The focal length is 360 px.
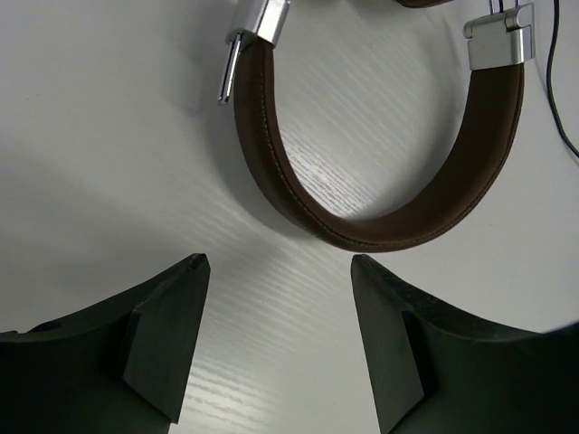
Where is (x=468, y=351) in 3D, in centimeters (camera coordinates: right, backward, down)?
(2.6, -5.2, 1.9)

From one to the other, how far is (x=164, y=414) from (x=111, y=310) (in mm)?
38

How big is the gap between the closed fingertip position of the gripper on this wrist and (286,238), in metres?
0.03

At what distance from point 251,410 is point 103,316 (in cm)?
13.2

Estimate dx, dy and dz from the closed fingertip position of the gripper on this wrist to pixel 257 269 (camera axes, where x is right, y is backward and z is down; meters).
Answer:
(-0.012, -0.028, 0.008)

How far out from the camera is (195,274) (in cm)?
13.3

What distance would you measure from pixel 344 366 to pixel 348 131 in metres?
0.13

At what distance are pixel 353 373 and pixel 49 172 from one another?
0.607 ft

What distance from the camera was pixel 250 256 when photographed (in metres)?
0.17

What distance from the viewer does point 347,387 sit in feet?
0.68

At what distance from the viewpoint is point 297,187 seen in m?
0.14

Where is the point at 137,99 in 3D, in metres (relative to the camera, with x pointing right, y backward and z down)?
(-0.065, -0.148, -0.052)

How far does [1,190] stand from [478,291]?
0.27 metres

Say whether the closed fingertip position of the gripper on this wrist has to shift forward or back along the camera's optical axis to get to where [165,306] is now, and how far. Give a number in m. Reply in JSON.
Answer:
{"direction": "back", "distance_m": 0.047}

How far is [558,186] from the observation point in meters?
0.25

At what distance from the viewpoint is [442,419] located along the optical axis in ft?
0.22

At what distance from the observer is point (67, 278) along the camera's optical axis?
147mm

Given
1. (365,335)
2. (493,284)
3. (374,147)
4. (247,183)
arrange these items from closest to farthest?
(365,335)
(247,183)
(374,147)
(493,284)

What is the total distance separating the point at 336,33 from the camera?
0.579 ft

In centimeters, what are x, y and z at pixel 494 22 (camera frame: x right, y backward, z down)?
(9.9, -17.2, -9.8)

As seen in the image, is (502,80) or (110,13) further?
(502,80)

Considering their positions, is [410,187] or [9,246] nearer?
[9,246]

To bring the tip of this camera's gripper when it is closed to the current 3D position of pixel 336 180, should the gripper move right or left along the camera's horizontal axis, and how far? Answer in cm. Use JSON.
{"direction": "right", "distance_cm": 3.0}

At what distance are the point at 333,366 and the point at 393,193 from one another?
4.14 inches

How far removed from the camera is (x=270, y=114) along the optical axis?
0.13m

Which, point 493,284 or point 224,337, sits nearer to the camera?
point 224,337

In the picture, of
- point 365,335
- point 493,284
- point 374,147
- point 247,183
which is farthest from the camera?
point 493,284
